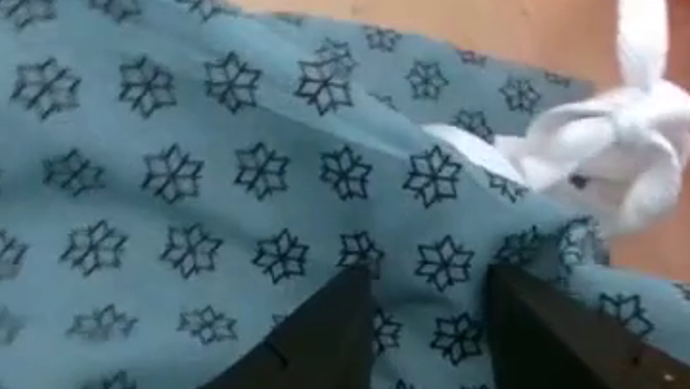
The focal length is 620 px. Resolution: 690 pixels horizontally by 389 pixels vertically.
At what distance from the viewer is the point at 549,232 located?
0.101 m

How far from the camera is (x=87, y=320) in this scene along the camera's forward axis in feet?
0.340

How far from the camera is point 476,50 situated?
0.425ft

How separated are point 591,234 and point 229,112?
0.066m

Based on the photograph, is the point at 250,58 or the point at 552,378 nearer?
the point at 552,378

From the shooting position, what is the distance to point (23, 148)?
10.8 cm

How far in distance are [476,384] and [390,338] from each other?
0.052ft

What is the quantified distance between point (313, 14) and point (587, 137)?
60mm

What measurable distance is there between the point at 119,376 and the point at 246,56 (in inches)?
2.24

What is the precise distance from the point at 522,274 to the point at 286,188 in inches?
1.66

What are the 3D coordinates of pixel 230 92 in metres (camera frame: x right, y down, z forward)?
(-0.020, -0.018, 0.111)

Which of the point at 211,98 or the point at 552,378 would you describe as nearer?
the point at 552,378

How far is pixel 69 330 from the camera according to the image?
0.338ft

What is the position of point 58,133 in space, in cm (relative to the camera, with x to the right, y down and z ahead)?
(-5.0, -1.1, 10.9)

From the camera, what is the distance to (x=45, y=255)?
0.107m

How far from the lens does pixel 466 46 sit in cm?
12.9

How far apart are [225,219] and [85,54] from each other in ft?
0.131

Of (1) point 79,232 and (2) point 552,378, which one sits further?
(1) point 79,232

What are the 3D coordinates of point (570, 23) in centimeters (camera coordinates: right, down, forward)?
(4.9, -3.7, 13.3)

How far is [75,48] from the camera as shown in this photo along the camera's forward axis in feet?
0.374

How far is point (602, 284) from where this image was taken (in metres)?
0.099
